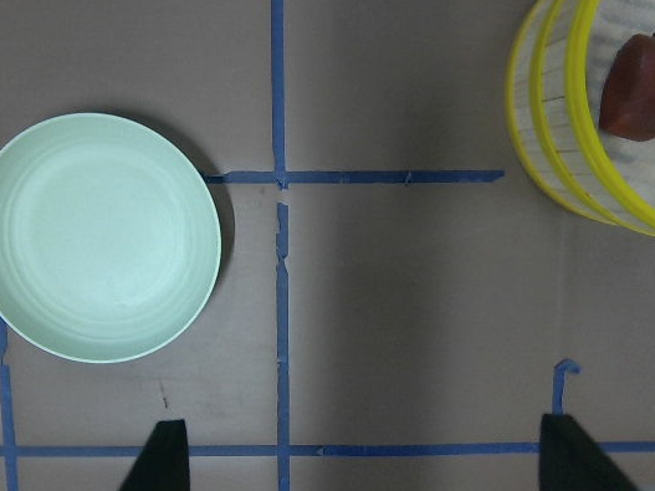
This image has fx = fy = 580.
What is the distance between the camera and the surface at (552, 158)? I'd say 41.8 cm.
what depth is the surface at (27, 453) at About 51.2 cm.
Distance of the surface at (288, 267) relative to the surface at (372, 441)? About 17.3 cm, straight-line.
What's the distance from my viewpoint to the surface at (288, 267)? That's 49.1 cm.
From this vantage point, how far off is the surface at (182, 397)? 50.7 cm.
Of the surface at (0, 6) and the surface at (420, 469), which is a longer way from the camera? I think the surface at (420, 469).
distance the surface at (0, 6) and the surface at (552, 158) About 44.5 cm, straight-line.
